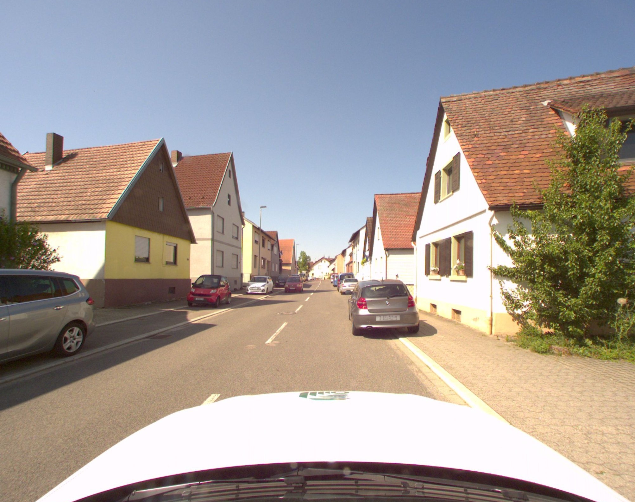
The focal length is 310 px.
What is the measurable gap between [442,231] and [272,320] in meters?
6.91

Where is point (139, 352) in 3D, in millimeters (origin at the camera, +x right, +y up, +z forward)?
(-3719, -2091, 6304)

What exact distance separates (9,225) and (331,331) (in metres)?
9.19

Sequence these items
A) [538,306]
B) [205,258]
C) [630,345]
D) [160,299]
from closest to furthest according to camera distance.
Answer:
[630,345], [538,306], [160,299], [205,258]

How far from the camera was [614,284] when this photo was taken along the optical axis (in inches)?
225

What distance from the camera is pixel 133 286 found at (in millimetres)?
14036

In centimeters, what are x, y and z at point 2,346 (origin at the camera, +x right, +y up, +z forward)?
(-474, -142, 457)

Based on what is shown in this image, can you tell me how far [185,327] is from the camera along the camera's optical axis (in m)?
9.32

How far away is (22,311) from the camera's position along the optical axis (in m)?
4.93

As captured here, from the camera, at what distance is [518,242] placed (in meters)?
7.01

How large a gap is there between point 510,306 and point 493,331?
0.72m

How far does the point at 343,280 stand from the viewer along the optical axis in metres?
29.2

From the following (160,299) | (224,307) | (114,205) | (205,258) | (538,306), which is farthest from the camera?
(205,258)

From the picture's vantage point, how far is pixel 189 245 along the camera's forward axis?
774 inches

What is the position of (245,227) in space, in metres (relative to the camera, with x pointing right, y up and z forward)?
(-8.39, 2.64, 36.15)

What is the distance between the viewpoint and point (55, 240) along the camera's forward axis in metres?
13.1

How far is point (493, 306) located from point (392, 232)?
14681mm

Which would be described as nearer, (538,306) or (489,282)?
(538,306)

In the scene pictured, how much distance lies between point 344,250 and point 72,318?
63.3 metres

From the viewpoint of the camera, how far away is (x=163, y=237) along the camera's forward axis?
660 inches

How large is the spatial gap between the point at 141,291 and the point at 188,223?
573 cm

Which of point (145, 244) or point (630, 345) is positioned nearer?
point (630, 345)
